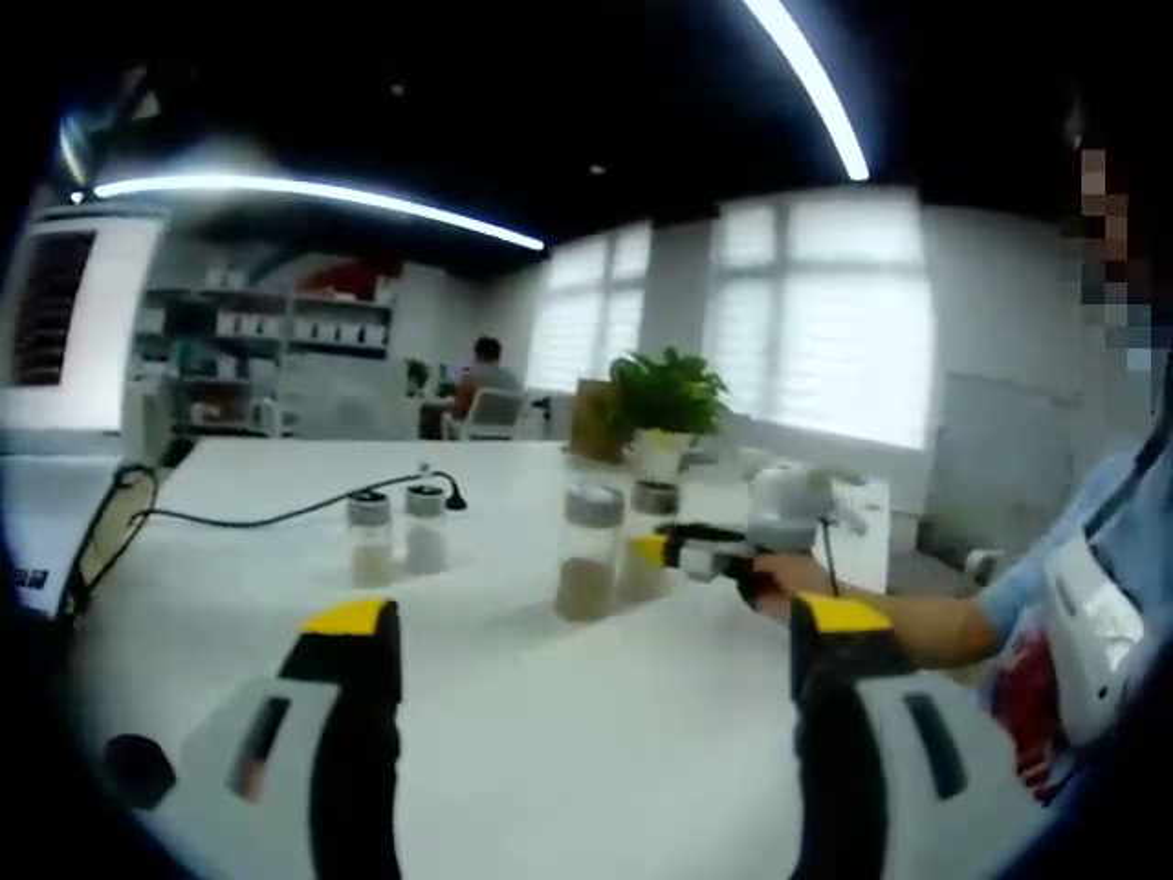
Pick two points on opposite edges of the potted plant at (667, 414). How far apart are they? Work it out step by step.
Physical size ≈ 32.6 cm
Edge pixels: (609, 414), (719, 414)
Size in the image = 719 − 609 = 110 px
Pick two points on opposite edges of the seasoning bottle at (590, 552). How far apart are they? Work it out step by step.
Physical size ≈ 4.8 cm
Edge pixels: (562, 550), (615, 555)
Size in the image = √((615 − 562)² + (555 − 550)²) = 53 px
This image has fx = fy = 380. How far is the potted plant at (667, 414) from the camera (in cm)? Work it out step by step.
Depth = focal length × physical size / size in the image = 380 × 32.6 / 110 = 112.6 cm
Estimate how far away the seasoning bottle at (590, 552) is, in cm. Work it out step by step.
Depth = focal length × physical size / size in the image = 380 × 4.8 / 53 = 34.4 cm
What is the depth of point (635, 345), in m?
3.351
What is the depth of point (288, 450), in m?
0.731
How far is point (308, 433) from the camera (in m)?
1.138
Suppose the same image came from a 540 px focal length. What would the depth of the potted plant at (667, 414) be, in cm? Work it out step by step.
Depth = focal length × physical size / size in the image = 540 × 32.6 / 110 = 160.0 cm
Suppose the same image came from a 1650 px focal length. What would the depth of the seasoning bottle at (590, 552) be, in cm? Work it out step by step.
Depth = focal length × physical size / size in the image = 1650 × 4.8 / 53 = 149.4 cm
